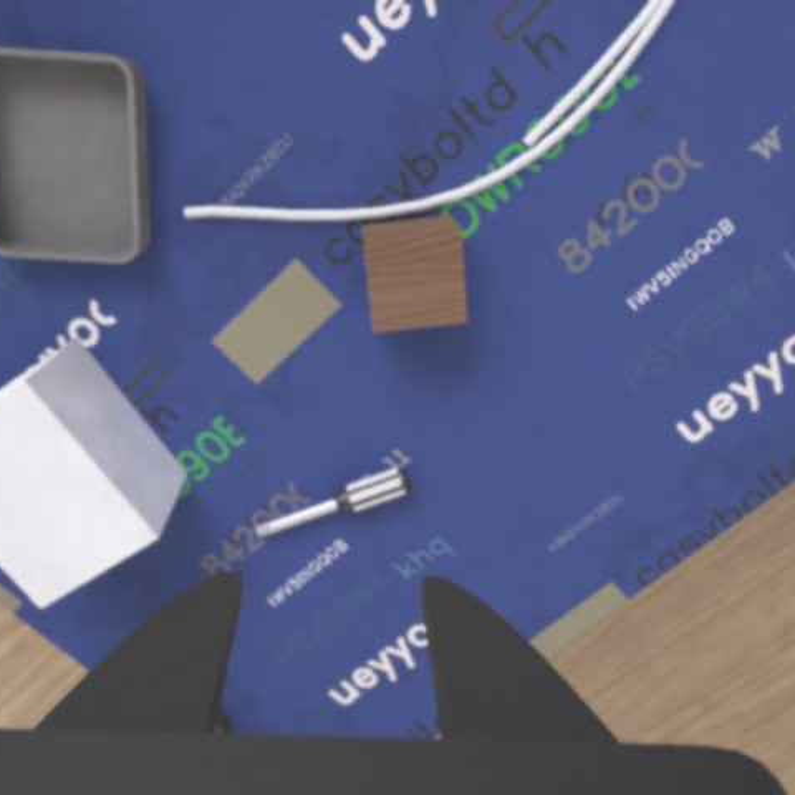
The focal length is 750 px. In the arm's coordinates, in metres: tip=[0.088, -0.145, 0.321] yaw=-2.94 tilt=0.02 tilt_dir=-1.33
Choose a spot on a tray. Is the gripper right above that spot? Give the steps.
Tray: at (60, 153)
Spot straight below the gripper: (341, 280)
Error right in the picture: about -0.153 m
Error up in the picture: about 0.065 m
Picture right, in the arm's axes = (cos(yaw), sin(yaw)) = (cos(-2.94), sin(-2.94)) = (-0.980, -0.200)
Picture up, in the arm's axes = (-sin(yaw), cos(yaw)) = (0.200, -0.980)
Move = error right * picture right + error up * picture up = -0.153 * (-0.980, -0.200) + 0.065 * (0.200, -0.980) = (0.163, -0.033) m
Target = tip + move = (0.088, -0.145) + (0.163, -0.033) = (0.251, -0.178) m
Distance to move = sqrt(0.163^2 + (-0.033)^2) = 0.166 m
Lined up (within 0.02 m)? 0.166 >= 0.02, so no
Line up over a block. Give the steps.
Block: at (414, 274)
Spot straight below the gripper: (341, 280)
Error right in the picture: about 0.037 m
Error up in the picture: about 0.015 m
Picture right, in the arm's axes = (cos(yaw), sin(yaw)) = (cos(-2.94), sin(-2.94)) = (-0.980, -0.200)
Picture up, in the arm's axes = (-sin(yaw), cos(yaw)) = (0.200, -0.980)
Move = error right * picture right + error up * picture up = 0.037 * (-0.980, -0.200) + 0.015 * (0.200, -0.980) = (-0.033, -0.022) m
Target = tip + move = (0.088, -0.145) + (-0.033, -0.022) = (0.055, -0.167) m
Distance to move = sqrt((-0.033)^2 + (-0.022)^2) = 0.040 m
Lined up already (within 0.02 m)? 0.040 >= 0.02, so no
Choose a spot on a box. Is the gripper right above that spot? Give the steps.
Box: at (53, 476)
Spot straight below the gripper: (341, 280)
Error right in the picture: about -0.146 m
Error up in the picture: about -0.090 m
Picture right, in the arm's axes = (cos(yaw), sin(yaw)) = (cos(-2.94), sin(-2.94)) = (-0.980, -0.200)
Picture up, in the arm's axes = (-sin(yaw), cos(yaw)) = (0.200, -0.980)
Move = error right * picture right + error up * picture up = -0.146 * (-0.980, -0.200) + (-0.090) * (0.200, -0.980) = (0.125, 0.117) m
Target = tip + move = (0.088, -0.145) + (0.125, 0.117) = (0.213, -0.028) m
Distance to move = sqrt(0.125^2 + 0.117^2) = 0.171 m
Lined up (within 0.02 m)? 0.171 >= 0.02, so no
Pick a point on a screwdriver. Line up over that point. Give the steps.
Screwdriver: at (348, 499)
Spot straight below the gripper: (341, 280)
Error right in the picture: about 0.008 m
Error up in the picture: about -0.132 m
Picture right, in the arm's axes = (cos(yaw), sin(yaw)) = (cos(-2.94), sin(-2.94)) = (-0.980, -0.200)
Picture up, in the arm's axes = (-sin(yaw), cos(yaw)) = (0.200, -0.980)
Move = error right * picture right + error up * picture up = 0.008 * (-0.980, -0.200) + (-0.132) * (0.200, -0.980) = (-0.034, 0.128) m
Target = tip + move = (0.088, -0.145) + (-0.034, 0.128) = (0.054, -0.017) m
Distance to move = sqrt((-0.034)^2 + 0.128^2) = 0.132 m
Lined up already (within 0.02 m)? 0.132 >= 0.02, so no
